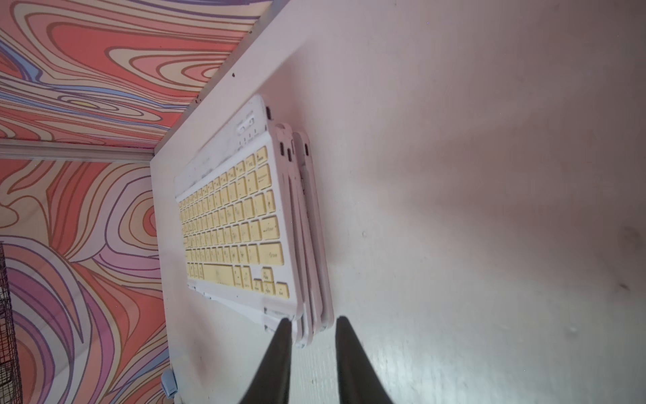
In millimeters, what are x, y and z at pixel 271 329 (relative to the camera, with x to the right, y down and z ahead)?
(-34, 98, 185)

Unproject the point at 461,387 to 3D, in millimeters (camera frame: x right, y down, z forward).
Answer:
(78, 90, 118)

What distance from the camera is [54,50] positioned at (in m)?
0.273

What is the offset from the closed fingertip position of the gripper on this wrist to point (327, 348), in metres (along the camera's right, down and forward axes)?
(0.011, 0.062, 0.091)

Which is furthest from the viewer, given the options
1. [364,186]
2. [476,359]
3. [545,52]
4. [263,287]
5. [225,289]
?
[225,289]

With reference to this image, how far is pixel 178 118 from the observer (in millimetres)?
461

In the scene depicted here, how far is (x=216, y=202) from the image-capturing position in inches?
9.68

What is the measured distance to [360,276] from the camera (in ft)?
0.524

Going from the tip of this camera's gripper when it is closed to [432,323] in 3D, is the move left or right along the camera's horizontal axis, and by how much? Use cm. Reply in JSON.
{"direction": "right", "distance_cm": 6.7}

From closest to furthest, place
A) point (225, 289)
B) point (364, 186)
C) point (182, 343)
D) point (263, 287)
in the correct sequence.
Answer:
point (364, 186) < point (263, 287) < point (225, 289) < point (182, 343)

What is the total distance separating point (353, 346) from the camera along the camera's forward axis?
0.076 m

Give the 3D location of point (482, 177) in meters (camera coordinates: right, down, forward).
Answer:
(0.081, -0.011, 0.108)

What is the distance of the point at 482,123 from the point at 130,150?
0.794 meters

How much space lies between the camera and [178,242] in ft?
1.589

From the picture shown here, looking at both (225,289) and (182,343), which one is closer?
(225,289)

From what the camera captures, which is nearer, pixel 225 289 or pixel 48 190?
pixel 225 289

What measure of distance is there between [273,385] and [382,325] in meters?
0.108

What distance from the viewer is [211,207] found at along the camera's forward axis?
25.7 centimetres

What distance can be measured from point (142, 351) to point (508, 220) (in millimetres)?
875

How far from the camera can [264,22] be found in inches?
9.16

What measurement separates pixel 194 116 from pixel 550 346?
46.5 centimetres

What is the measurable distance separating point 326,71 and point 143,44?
9.87 inches

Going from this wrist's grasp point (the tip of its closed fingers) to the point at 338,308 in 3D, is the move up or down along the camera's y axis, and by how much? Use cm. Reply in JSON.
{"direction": "down", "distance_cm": 2.7}

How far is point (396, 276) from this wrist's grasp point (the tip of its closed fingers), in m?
0.069

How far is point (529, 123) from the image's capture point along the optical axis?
96 mm

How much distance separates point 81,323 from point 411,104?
2.737ft

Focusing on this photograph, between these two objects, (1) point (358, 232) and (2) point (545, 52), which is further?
(1) point (358, 232)
